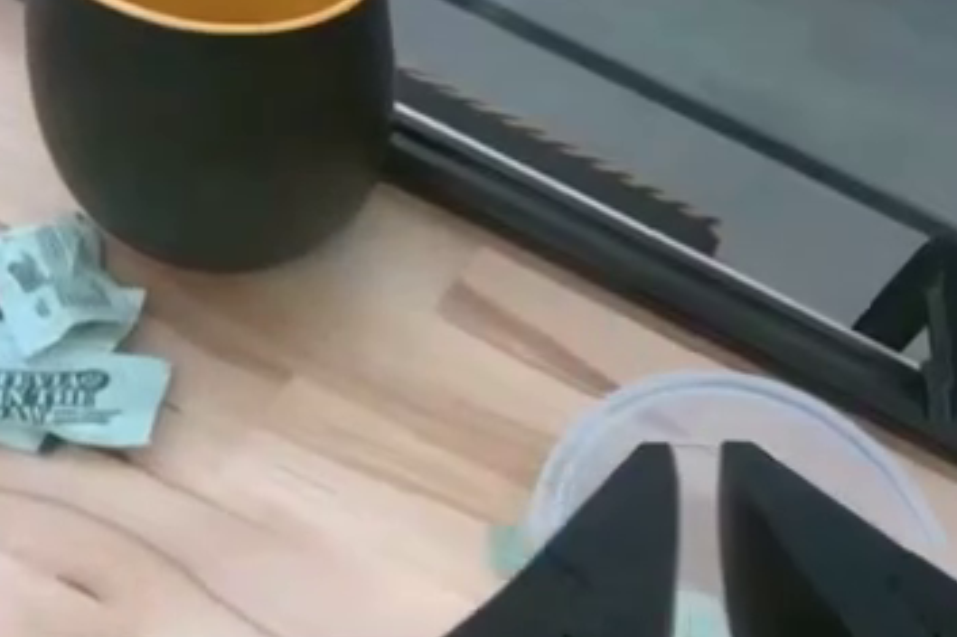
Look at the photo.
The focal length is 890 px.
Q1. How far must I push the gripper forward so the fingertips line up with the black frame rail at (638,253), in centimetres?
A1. Around 23.7 cm forward.

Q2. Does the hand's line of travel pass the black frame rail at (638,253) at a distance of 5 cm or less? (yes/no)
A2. Yes

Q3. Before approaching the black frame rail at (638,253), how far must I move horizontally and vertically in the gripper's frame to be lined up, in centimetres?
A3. Shift 0.2 cm left and 4.0 cm down.

